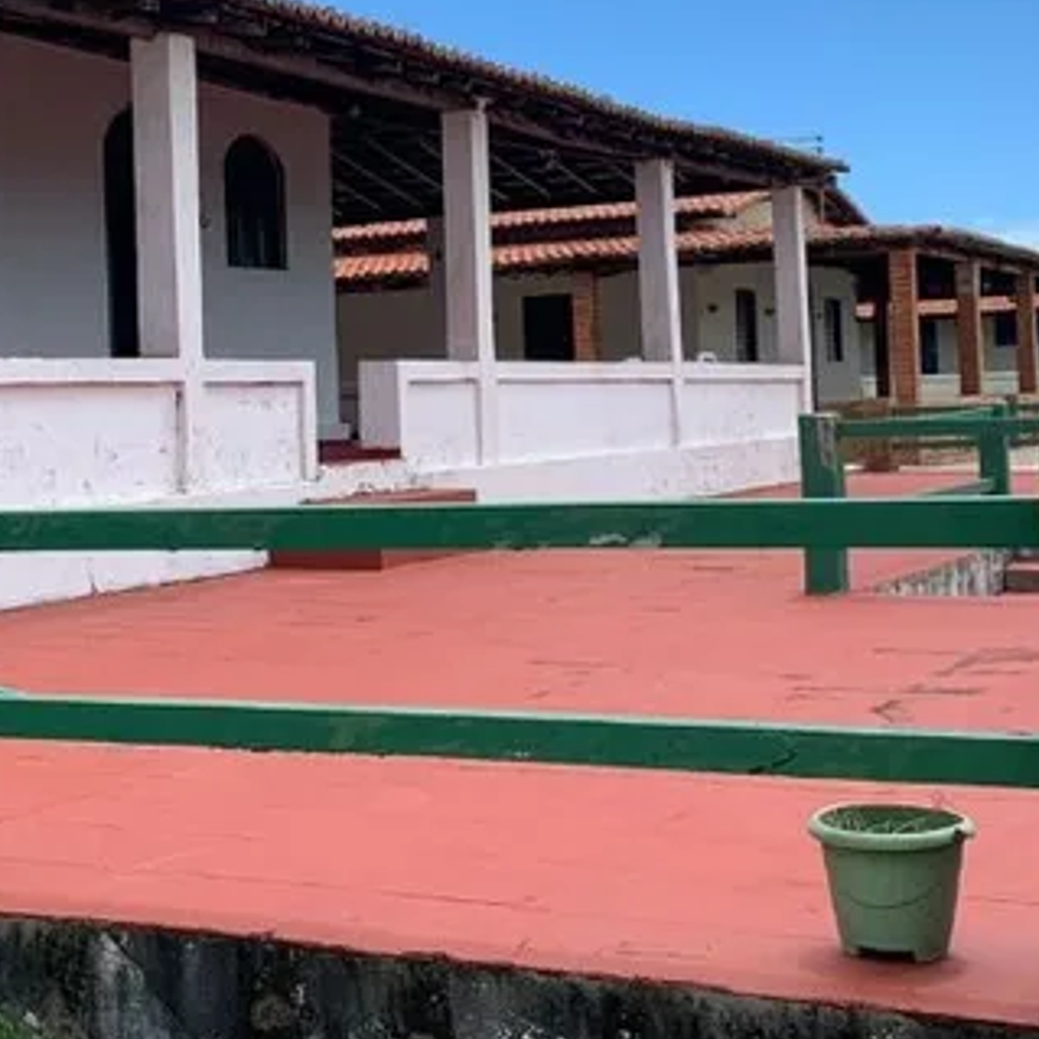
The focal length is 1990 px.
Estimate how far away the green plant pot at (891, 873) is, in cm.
327.7
